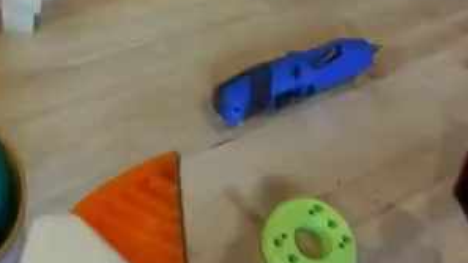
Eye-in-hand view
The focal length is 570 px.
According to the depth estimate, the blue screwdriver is 59.3 cm from the camera.
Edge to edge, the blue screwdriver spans 4.8 cm.
